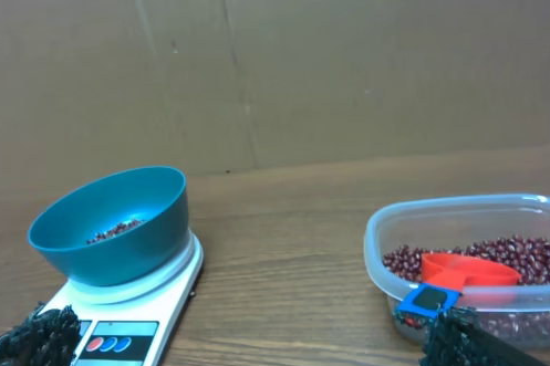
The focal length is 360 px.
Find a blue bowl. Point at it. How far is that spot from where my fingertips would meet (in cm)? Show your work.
Where the fingertips would meet: at (255, 329), depth ~ 9.5 cm
Blue bowl: at (139, 194), depth ~ 46.2 cm
Ahead = object depth - fingertip depth = 46.2 - 9.5 = 36.7 cm
Right of the fingertips ~ -14.9 cm
Down from the fingertips ~ -3.9 cm
Total distance = sqrt(ahead**2 + right**2 + down**2) = sqrt(36.7**2 + (-14.9)**2 + (-3.9)**2) = 39.8 cm
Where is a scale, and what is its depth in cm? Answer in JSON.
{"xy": [130, 313], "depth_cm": 34.6}
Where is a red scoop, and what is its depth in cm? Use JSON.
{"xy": [476, 275], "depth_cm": 27.1}
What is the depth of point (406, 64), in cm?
51.7
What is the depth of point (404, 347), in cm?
28.1
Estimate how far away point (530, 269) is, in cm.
27.6
